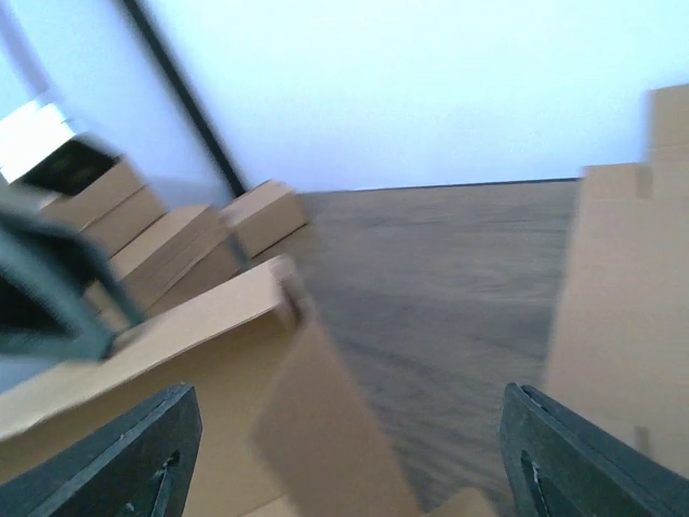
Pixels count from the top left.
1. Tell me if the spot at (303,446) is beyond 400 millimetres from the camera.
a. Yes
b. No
b. No
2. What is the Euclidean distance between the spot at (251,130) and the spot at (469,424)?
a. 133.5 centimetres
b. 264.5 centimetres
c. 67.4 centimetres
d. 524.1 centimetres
c. 67.4 centimetres
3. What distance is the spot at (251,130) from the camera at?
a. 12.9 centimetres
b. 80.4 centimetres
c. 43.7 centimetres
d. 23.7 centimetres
b. 80.4 centimetres
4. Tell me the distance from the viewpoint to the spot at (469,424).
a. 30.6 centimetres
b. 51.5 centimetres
a. 30.6 centimetres
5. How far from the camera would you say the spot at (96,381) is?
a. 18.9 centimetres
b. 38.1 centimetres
a. 18.9 centimetres
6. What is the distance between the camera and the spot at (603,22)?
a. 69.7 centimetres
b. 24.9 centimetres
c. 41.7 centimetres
c. 41.7 centimetres
